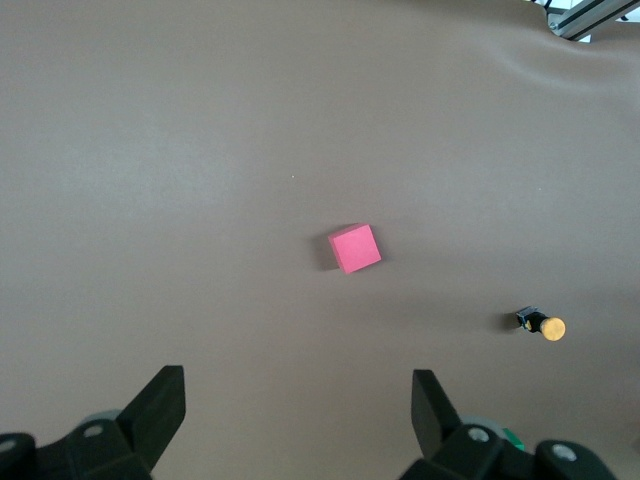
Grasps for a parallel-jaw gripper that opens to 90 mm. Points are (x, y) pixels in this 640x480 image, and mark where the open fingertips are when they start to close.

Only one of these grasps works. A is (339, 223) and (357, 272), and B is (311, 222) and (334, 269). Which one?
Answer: A

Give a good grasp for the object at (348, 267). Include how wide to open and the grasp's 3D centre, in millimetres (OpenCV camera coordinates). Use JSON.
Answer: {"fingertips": [[329, 256], [376, 237]], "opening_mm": 81, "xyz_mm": [47, 4, 620]}

